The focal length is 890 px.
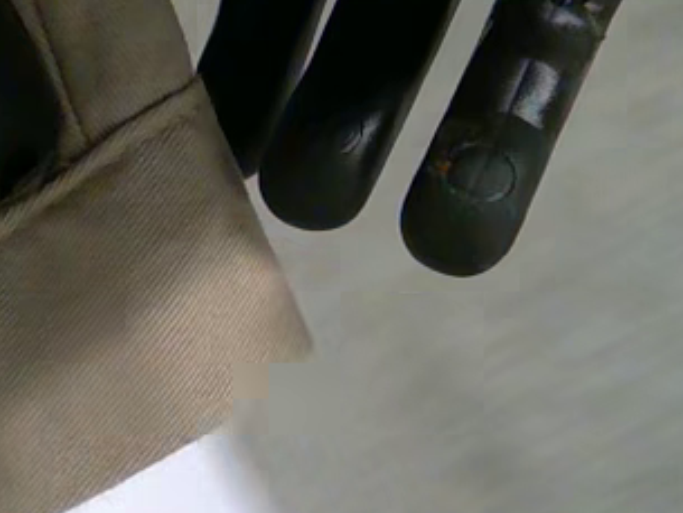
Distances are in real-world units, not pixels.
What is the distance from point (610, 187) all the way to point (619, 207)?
0.013m

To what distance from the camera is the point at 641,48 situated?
1.780ft

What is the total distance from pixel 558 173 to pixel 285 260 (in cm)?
18.3

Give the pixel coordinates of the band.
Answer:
(86,323)

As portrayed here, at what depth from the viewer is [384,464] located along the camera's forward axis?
23.85 inches

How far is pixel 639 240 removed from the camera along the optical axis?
0.553 meters

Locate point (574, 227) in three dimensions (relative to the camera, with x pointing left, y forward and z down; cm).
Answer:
(-13.7, 56.2, -1.8)

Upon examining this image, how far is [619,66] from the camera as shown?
0.546m

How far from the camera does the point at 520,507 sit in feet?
1.922

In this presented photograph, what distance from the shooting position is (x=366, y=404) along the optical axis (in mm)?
605

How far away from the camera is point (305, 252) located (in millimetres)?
605

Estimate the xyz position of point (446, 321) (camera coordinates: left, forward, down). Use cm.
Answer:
(-6.5, 58.6, 4.2)

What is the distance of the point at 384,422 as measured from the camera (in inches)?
23.74

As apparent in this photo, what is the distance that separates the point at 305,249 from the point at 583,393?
7.65 inches

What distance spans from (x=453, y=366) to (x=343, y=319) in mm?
77
